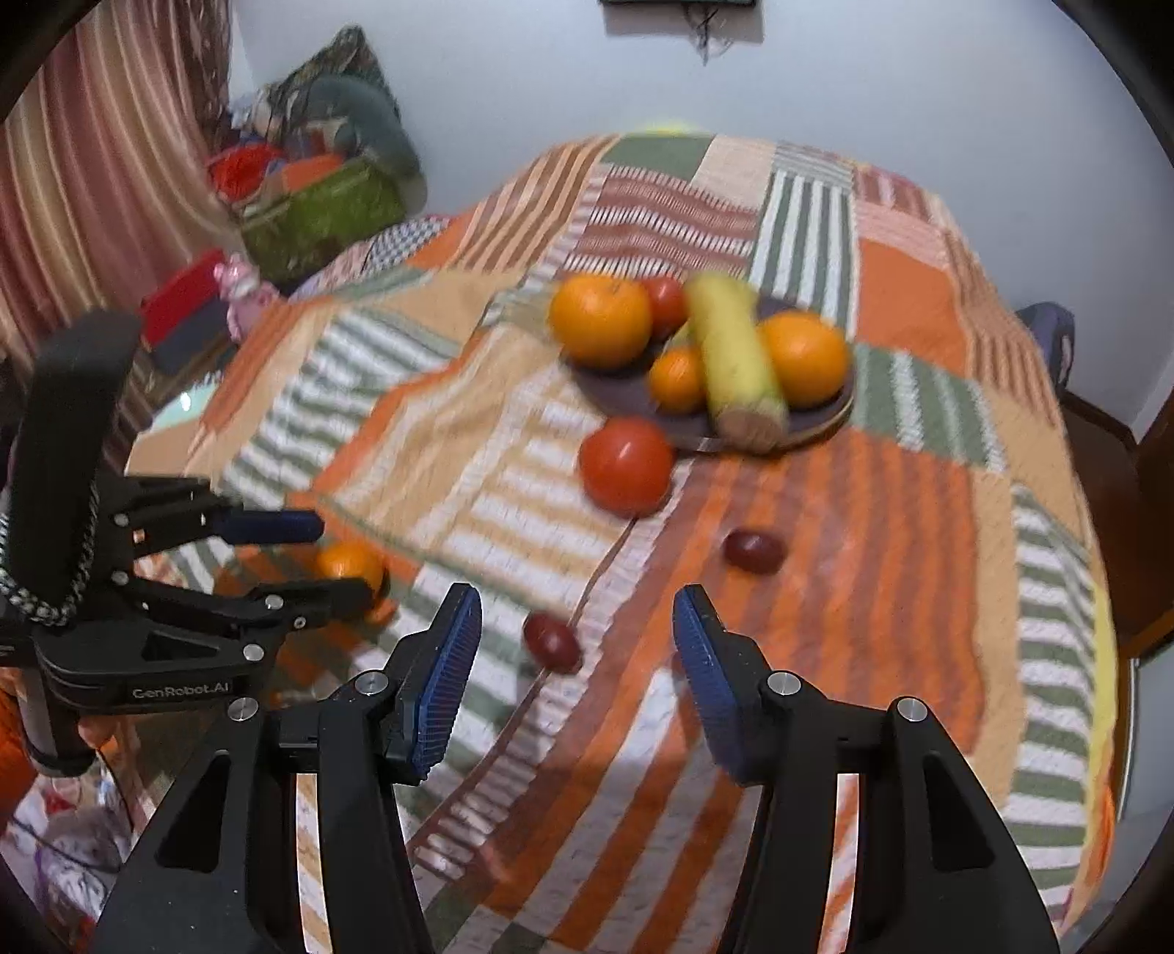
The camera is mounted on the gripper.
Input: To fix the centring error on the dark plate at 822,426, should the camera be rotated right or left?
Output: Right.
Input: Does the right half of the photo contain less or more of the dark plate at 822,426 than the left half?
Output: More.
